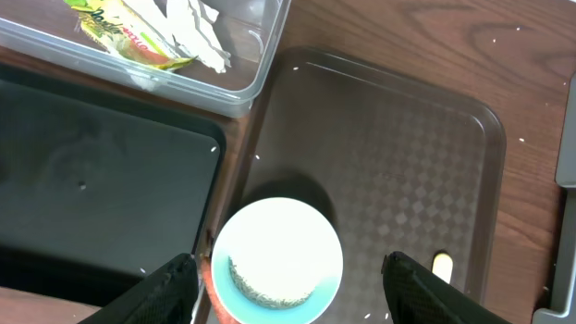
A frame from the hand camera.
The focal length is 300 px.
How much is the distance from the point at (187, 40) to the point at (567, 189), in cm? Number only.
48.4

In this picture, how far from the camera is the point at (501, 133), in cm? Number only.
36.2

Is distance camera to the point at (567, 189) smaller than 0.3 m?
Nope

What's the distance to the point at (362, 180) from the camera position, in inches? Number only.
13.5

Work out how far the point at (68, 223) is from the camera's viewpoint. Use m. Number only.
0.298

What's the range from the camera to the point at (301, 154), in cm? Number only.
33.9

